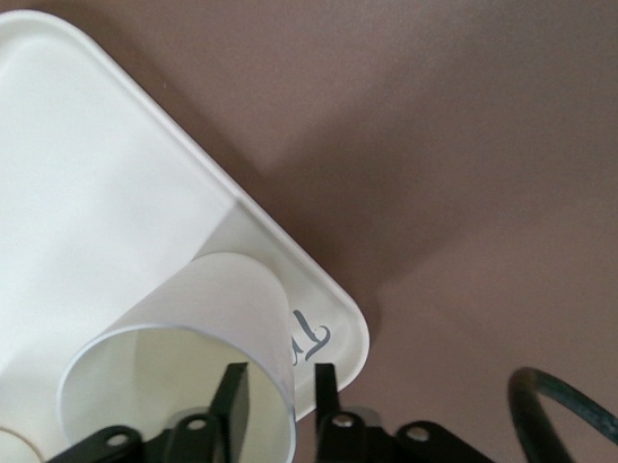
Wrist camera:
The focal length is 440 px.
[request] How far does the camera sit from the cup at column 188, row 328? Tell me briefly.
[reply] Roughly 12.5 centimetres from the viewpoint.
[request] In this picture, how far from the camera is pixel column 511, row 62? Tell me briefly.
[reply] Maybe 17.7 centimetres.
